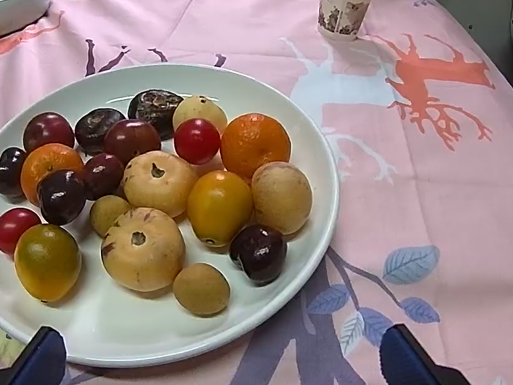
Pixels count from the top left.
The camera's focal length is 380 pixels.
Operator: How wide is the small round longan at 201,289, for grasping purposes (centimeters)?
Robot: ~2.9 cm
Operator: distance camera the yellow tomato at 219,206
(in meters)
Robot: ~0.209 m
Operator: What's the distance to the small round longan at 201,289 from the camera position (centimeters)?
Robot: ~18.9 cm
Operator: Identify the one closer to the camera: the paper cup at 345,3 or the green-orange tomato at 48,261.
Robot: the green-orange tomato
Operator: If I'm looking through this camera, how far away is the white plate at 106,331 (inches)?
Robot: ~7.5 in
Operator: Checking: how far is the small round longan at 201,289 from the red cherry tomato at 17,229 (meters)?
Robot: ~0.116 m
